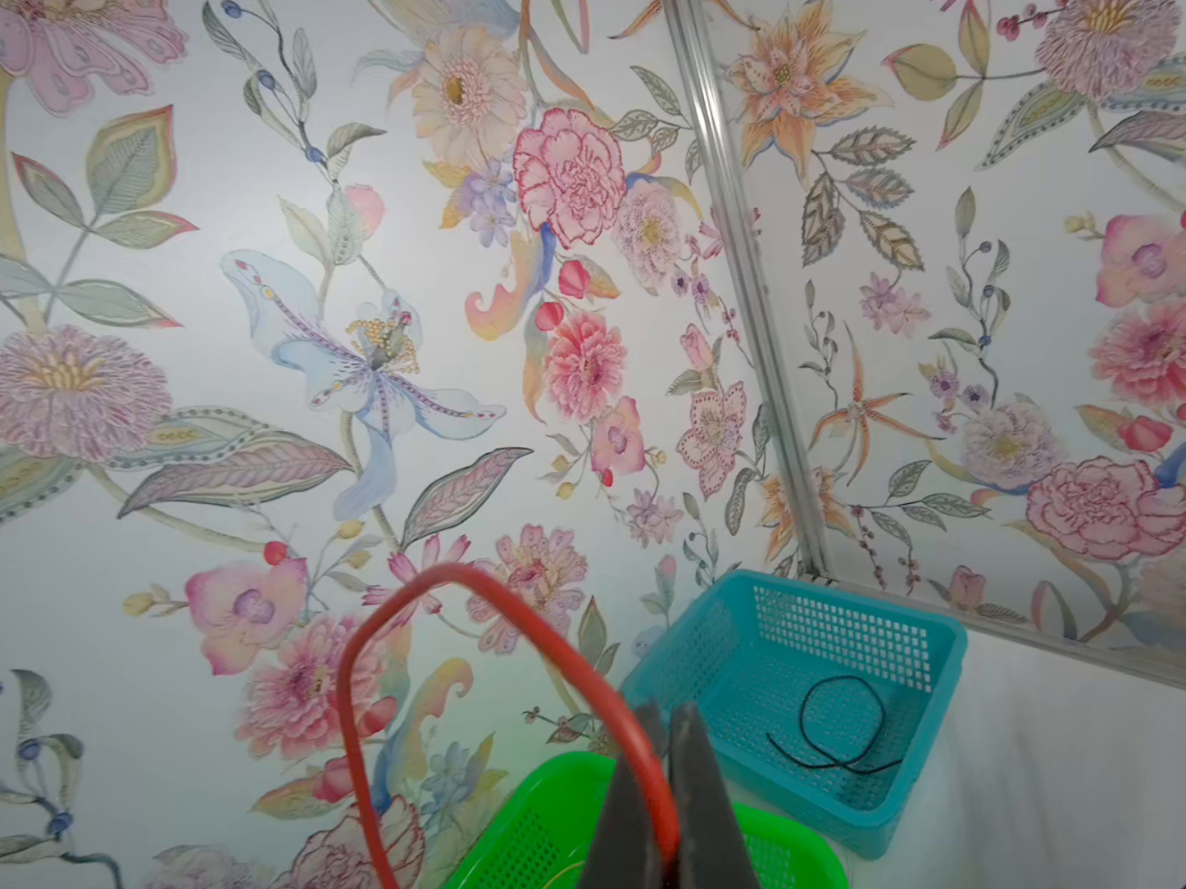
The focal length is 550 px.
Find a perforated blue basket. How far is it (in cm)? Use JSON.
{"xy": [764, 637], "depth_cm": 84.0}
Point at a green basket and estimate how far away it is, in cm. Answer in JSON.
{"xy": [518, 876], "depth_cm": 58.8}
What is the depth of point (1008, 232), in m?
0.61
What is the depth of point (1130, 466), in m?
0.62
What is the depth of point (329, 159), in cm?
49.7
